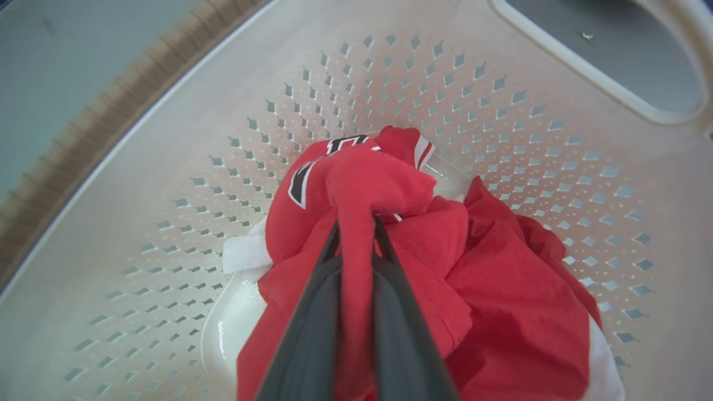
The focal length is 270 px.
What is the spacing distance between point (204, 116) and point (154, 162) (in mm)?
26

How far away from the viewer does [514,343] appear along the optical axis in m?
0.14

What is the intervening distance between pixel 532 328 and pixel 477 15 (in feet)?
0.51

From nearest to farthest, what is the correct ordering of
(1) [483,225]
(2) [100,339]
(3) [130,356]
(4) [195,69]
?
(4) [195,69] → (2) [100,339] → (3) [130,356] → (1) [483,225]

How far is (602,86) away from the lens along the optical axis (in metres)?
0.12

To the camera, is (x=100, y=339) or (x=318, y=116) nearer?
(x=100, y=339)

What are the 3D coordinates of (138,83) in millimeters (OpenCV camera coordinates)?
(-67, -39, 79)

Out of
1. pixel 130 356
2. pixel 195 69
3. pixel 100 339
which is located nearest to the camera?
pixel 195 69

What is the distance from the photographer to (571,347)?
12.8 centimetres

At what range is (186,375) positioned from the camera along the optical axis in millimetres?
176

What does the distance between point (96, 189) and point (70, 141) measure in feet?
0.06

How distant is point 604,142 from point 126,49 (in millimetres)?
384

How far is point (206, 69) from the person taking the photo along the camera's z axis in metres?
0.09

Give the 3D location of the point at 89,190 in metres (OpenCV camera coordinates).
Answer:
(-0.086, -0.007, 0.083)

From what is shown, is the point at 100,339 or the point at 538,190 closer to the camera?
the point at 100,339

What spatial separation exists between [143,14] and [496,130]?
13.48 inches

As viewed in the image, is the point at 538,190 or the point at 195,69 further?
the point at 538,190

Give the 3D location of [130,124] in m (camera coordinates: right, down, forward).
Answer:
(-0.073, -0.028, 0.084)

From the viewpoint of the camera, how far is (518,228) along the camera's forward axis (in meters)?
0.18

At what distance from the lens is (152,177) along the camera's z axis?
0.332 ft

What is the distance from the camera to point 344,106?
0.18 meters

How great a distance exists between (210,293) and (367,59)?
0.605 ft

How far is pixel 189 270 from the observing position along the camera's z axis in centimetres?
15.5
